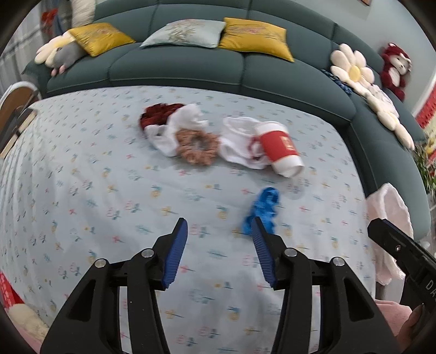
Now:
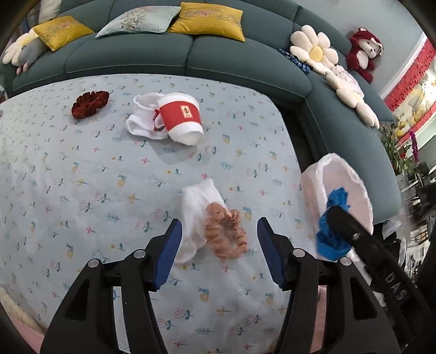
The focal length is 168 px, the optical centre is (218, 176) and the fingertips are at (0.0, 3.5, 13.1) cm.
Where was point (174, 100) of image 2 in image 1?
[274, 129]
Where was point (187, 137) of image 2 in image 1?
[290, 170]
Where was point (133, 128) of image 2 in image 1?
[227, 154]
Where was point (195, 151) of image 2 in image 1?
[291, 183]
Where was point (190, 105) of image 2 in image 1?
[288, 136]
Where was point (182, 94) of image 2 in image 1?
[278, 123]
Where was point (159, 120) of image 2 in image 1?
[258, 148]
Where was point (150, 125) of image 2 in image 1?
[246, 152]
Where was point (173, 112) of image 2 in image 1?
[275, 143]
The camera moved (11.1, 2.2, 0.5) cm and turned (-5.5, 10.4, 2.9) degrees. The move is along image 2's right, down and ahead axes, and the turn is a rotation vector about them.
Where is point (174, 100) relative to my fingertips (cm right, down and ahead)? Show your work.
Same point in image 1: (274, 129)
Lens distortion: too large to triangulate
Estimated depth ~ 24.9 cm
Right of the camera ~ -7.3 cm
Down from the camera ~ -12.5 cm
From the fingertips = (right, down, depth) - fingertips = (-7.3, -12.5, 24.9) - (0.0, 3.5, 13.1) = (-7.3, -16.0, 11.8) cm
Between the fingers? no
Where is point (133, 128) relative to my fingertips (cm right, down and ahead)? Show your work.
Same point in image 1: (227, 154)
Lens distortion: too large to triangulate
Estimated depth ~ 25.0 cm
Right of the camera ~ -14.4 cm
Down from the camera ~ -8.1 cm
From the fingertips = (right, down, depth) - fingertips = (-14.4, -8.1, 25.0) - (0.0, 3.5, 13.1) = (-14.4, -11.6, 11.9) cm
Between the fingers? no
